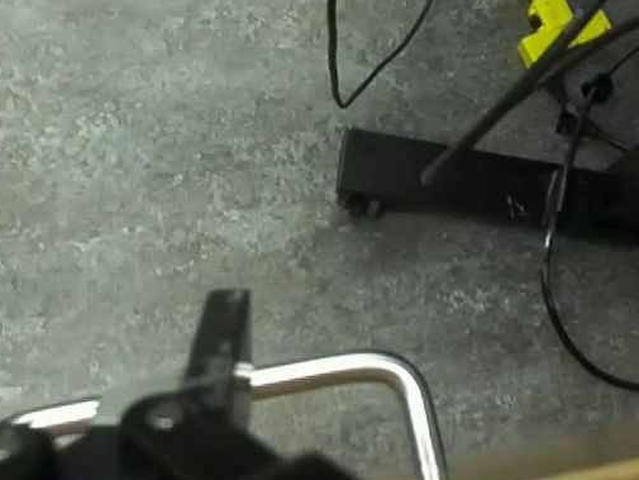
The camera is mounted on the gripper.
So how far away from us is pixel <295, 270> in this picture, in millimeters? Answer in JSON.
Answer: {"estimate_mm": 963}
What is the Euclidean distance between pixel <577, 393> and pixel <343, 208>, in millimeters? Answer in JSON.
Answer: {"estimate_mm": 305}
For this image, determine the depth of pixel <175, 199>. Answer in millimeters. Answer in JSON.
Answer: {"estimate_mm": 972}
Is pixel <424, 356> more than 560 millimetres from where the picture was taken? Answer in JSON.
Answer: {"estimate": true}
